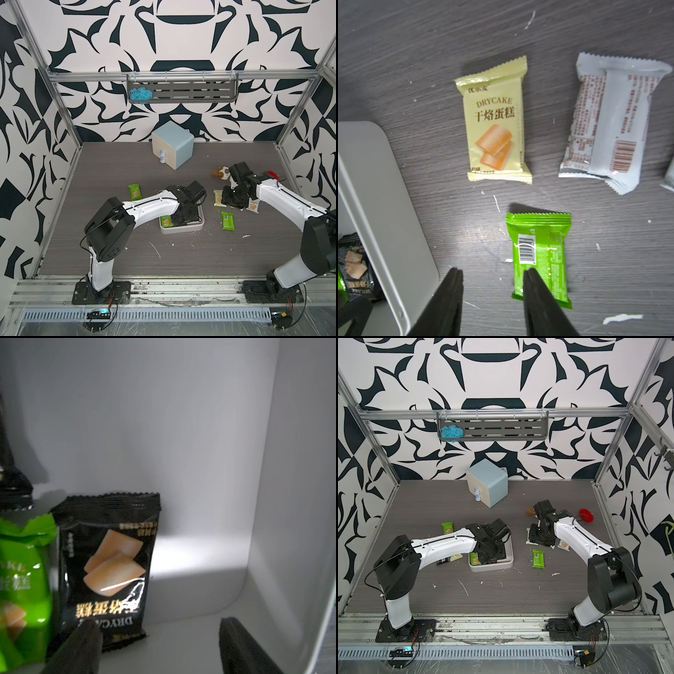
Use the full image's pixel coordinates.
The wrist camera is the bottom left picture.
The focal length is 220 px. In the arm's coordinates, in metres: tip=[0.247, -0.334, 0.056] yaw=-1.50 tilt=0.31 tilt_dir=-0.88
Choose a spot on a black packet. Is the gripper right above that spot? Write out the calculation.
Black packet: at (108, 569)
Going straight down, the gripper lands at: (143, 603)
Offset right in the image ≈ -0.017 m
Offset up in the image ≈ 0.020 m
Image right, in the arm's axes = (cos(yaw), sin(yaw)) = (cos(-1.50), sin(-1.50)) = (0.071, -0.997)
Image up, in the arm's axes = (-sin(yaw), cos(yaw)) = (0.997, 0.071)
Move = offset right * image right + offset up * image up = -0.017 * (0.071, -0.997) + 0.020 * (0.997, 0.071) = (0.019, 0.018) m
New position = tip + move = (0.247, -0.334) + (0.019, 0.018) = (0.266, -0.316) m
Length of the move = sqrt(0.019^2 + 0.018^2) = 0.026 m
Lined up (within 0.02 m)? 0.026 >= 0.02, so no
